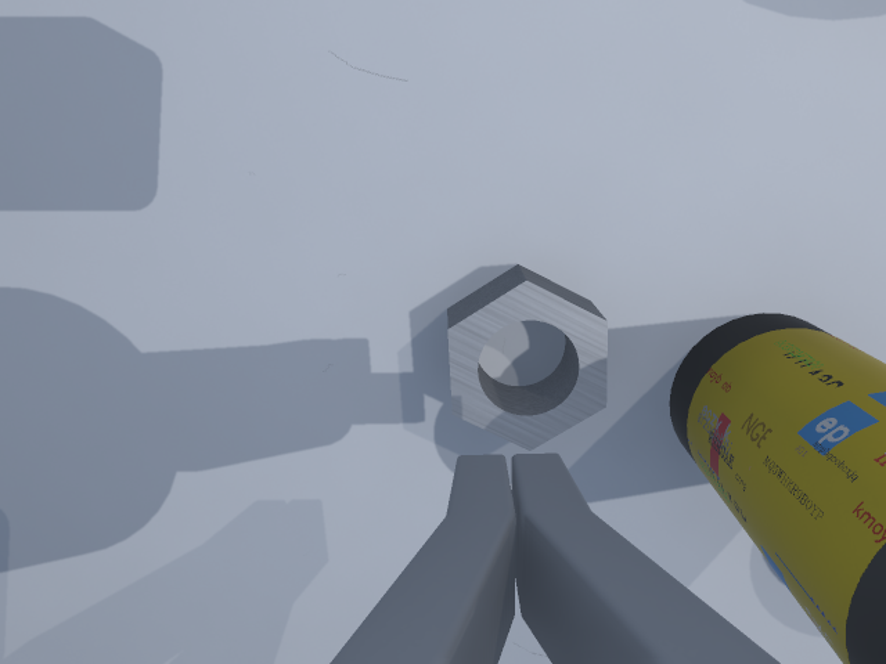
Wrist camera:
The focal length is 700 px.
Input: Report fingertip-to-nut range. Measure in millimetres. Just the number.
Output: 68
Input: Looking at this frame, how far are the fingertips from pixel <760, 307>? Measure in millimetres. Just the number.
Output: 108
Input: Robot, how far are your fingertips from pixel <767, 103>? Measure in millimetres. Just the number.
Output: 123
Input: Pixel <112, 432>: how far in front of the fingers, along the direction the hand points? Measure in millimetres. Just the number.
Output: 77
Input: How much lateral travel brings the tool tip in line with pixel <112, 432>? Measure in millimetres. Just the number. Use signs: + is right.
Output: -104
